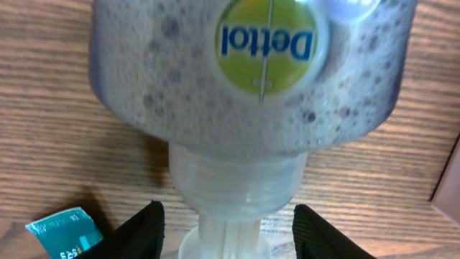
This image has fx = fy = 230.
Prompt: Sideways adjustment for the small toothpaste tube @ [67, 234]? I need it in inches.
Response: 2.8 in left, more or less.

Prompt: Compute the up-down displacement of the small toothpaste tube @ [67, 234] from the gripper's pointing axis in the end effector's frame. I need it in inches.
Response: About 0.6 in down.

